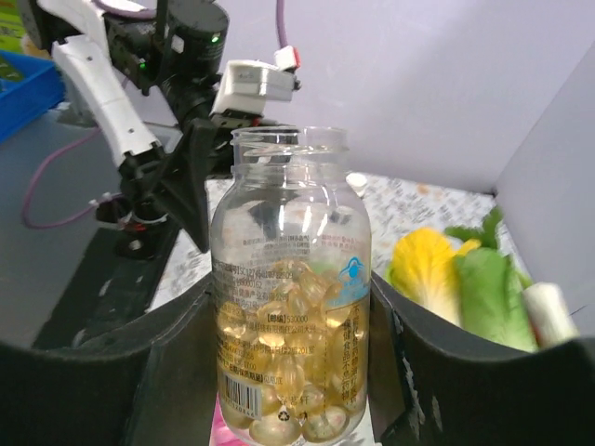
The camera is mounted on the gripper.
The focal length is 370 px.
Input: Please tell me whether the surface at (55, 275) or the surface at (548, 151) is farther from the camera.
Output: Farther: the surface at (548, 151)
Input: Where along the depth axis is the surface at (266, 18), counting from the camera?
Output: Around 70.4 centimeters.
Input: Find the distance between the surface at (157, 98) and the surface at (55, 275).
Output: 47.0 centimeters
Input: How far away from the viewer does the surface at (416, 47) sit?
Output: That's 72.9 centimeters.
